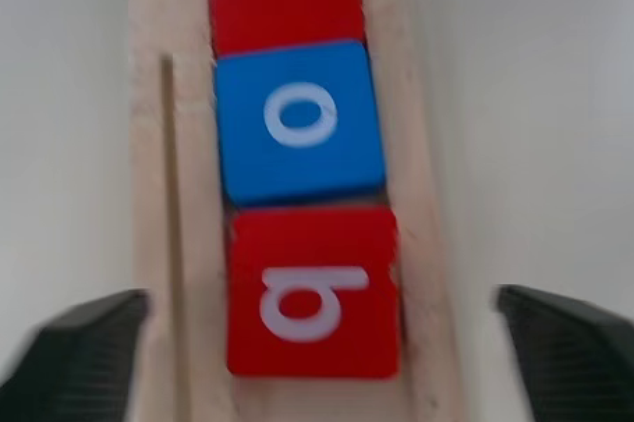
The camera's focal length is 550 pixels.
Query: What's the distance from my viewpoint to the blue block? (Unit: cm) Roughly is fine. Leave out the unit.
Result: 11
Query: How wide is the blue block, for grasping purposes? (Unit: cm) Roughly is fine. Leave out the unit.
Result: 3
